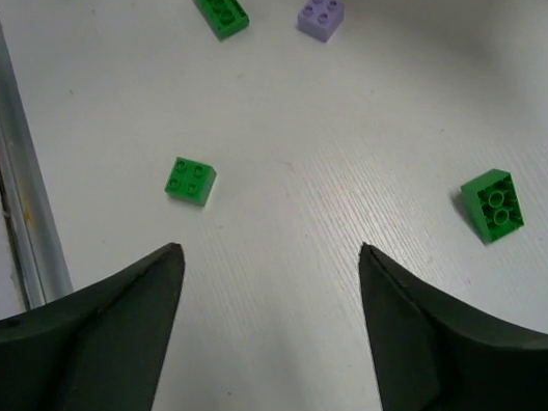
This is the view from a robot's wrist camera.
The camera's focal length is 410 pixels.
If I'm looking into the lens and want the chunkier dark green brick @ 217,2 moved next to the small green brick @ 489,196, do I move it to my right or left? -> left
If the photo were cut along a vertical line running between the light purple brick @ 321,16 and the small green brick @ 489,196, which piece would hold the small green brick @ 489,196, the left or right one? -> right
One person says the light purple brick @ 321,16 is left of the chunkier dark green brick @ 217,2 in the camera view; another says right. Which word did the correct person use: left or right? -> right
